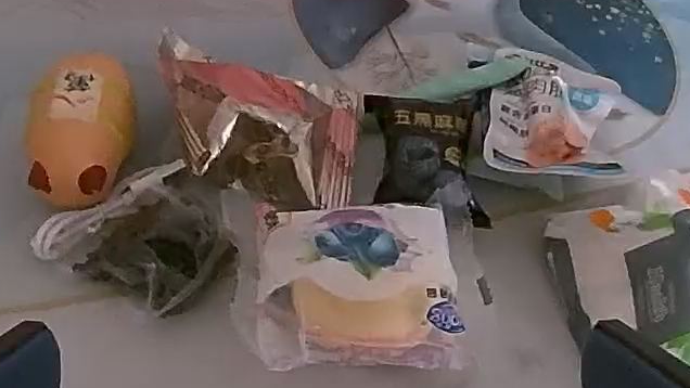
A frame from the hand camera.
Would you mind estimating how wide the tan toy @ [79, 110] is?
4.7 cm
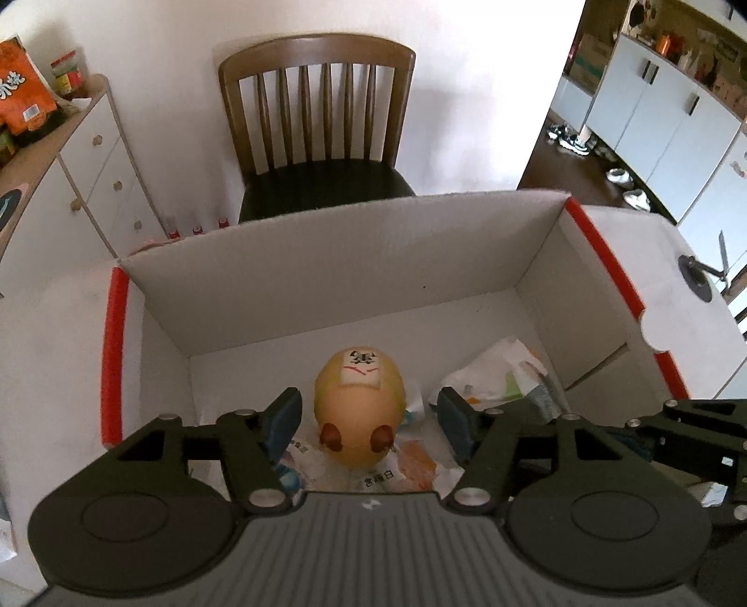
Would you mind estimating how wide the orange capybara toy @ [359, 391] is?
4.1 cm
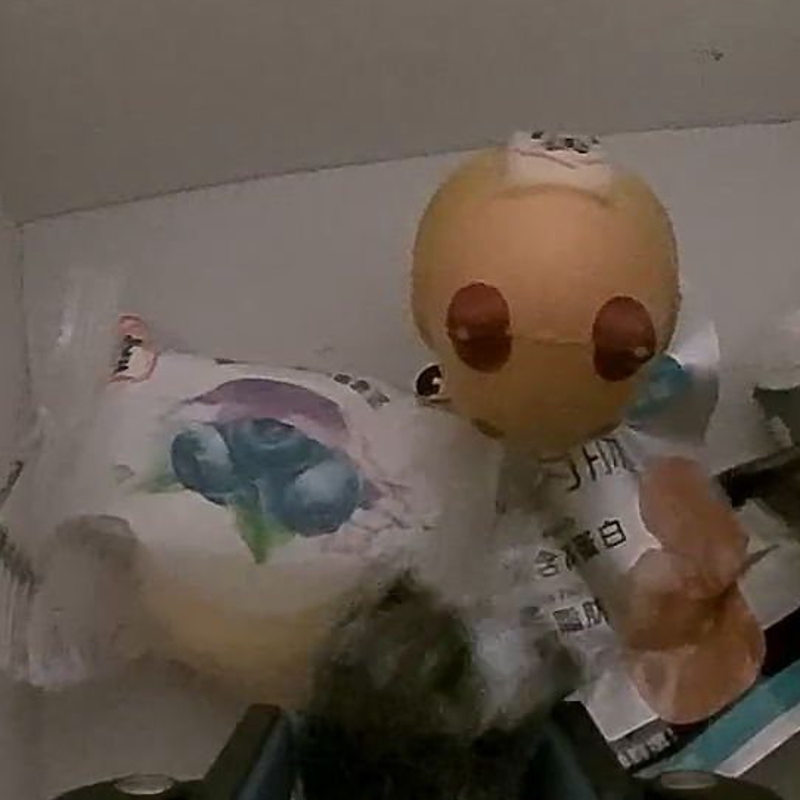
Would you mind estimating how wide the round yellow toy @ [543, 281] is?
4.3 cm
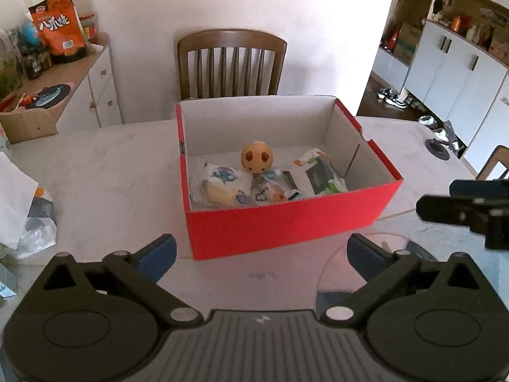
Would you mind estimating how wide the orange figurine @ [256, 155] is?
4.5 cm
